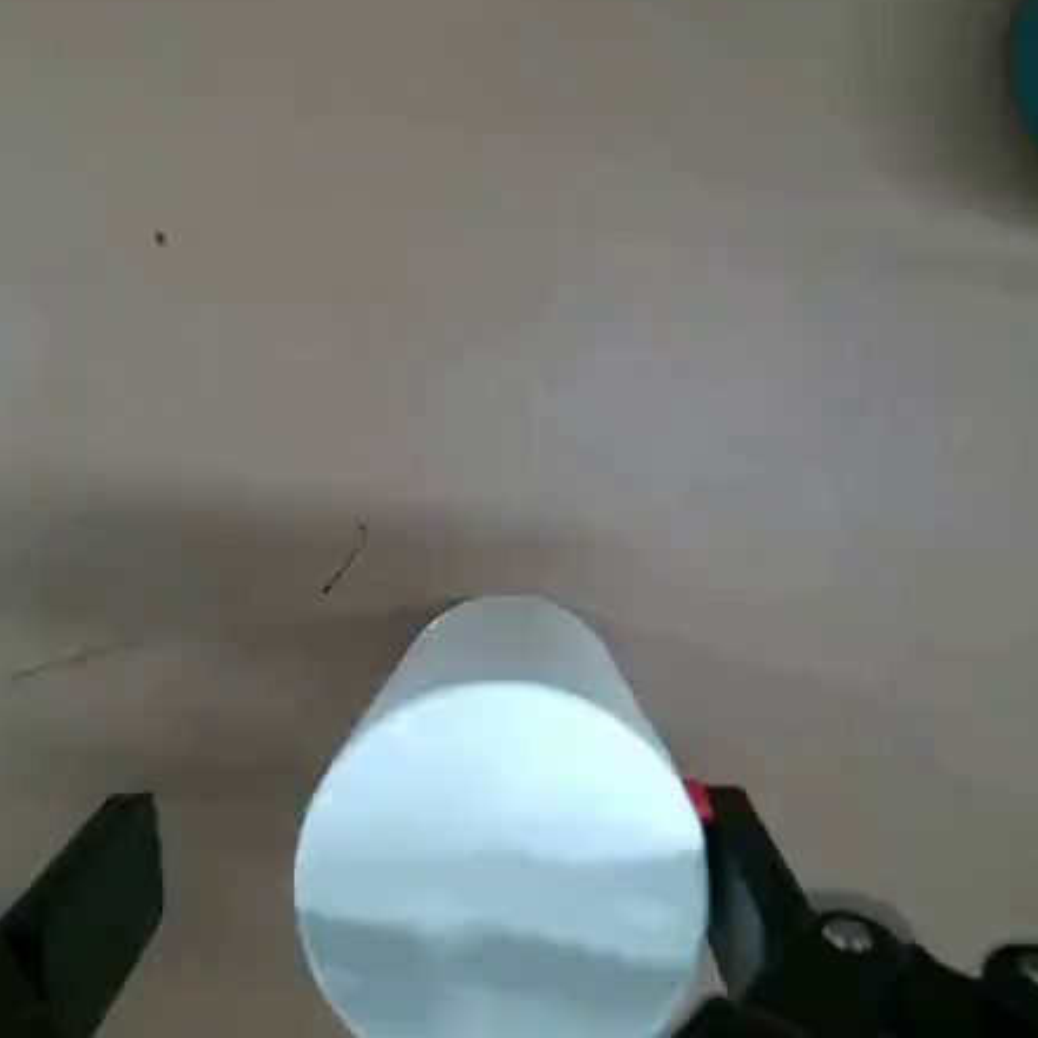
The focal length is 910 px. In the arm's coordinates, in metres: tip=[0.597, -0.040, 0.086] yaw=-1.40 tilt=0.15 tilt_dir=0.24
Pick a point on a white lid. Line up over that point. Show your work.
White lid: pixel (502, 839)
Spot straight below the gripper: (435, 796)
Gap right in the image ≈ 0.011 m
Gap up in the image ≈ 0.004 m
Image right, in the arm's axes = (cos(yaw), sin(yaw)) = (cos(-1.40), sin(-1.40)) = (0.170, -0.985)
Image up, in the arm's axes = (-sin(yaw), cos(yaw)) = (0.985, 0.170)
Move = gap right · image right + gap up · image up = 0.011 · (0.170, -0.985) + 0.004 · (0.985, 0.170) = (0.006, -0.010) m
Goal = tip + move = (0.597, -0.040) + (0.006, -0.010) = (0.603, -0.050) m
Distance to move = √(0.006² + (-0.010)²) = 0.012 m
Already lined up (within 0.02 m)? 0.012 < 0.02, so yes
